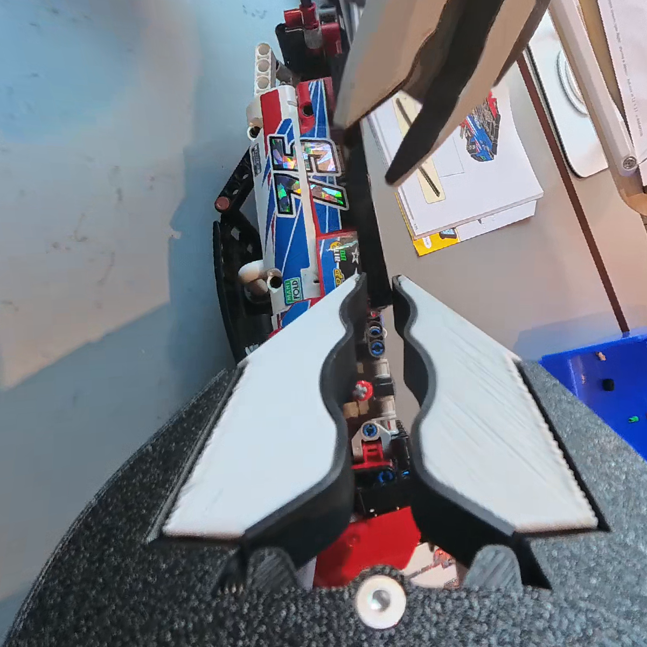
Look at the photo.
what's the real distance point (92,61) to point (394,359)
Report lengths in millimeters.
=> 238 millimeters.
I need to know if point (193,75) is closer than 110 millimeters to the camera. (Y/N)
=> N.
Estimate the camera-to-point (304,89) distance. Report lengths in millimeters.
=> 180 millimeters.
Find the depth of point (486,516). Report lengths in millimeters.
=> 62 millimeters.
